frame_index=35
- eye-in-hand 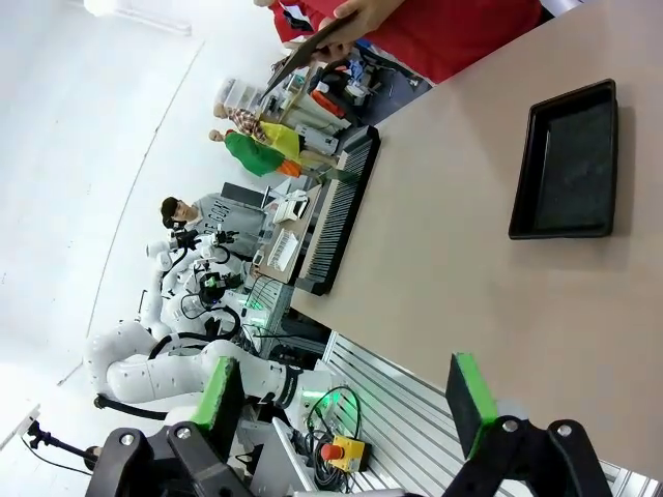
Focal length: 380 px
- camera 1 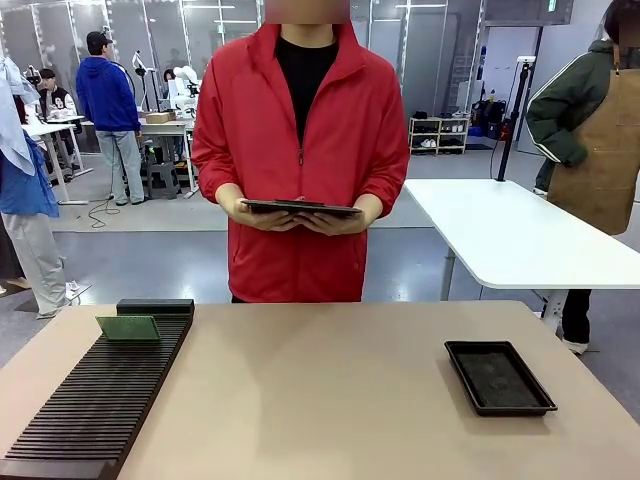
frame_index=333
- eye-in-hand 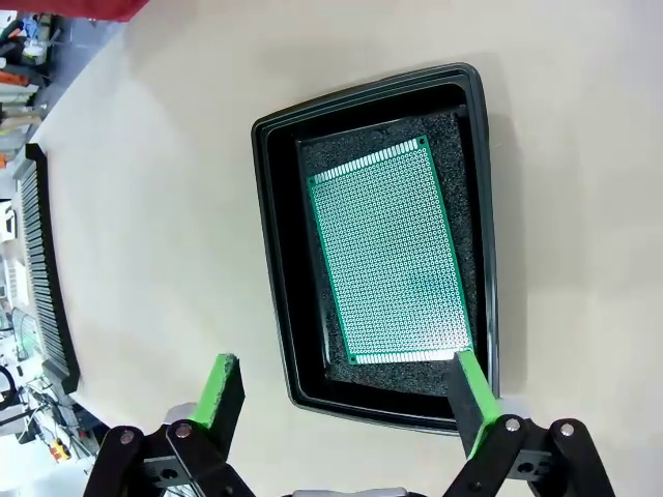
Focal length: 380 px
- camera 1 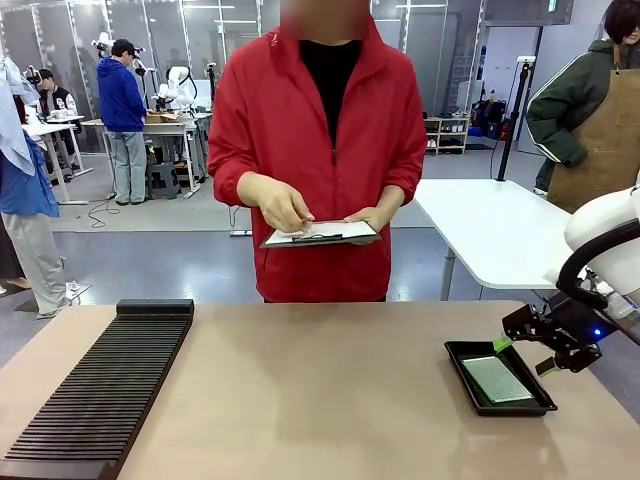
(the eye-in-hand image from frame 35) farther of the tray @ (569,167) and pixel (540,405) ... tray @ (569,167)
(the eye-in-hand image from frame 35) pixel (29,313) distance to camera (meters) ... 4.19
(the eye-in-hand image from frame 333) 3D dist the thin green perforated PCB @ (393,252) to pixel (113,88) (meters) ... 0.40
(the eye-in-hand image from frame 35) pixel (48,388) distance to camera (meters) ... 3.37
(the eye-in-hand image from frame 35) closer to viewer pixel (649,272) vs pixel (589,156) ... pixel (649,272)
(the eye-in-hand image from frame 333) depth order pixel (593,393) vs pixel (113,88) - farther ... pixel (113,88)
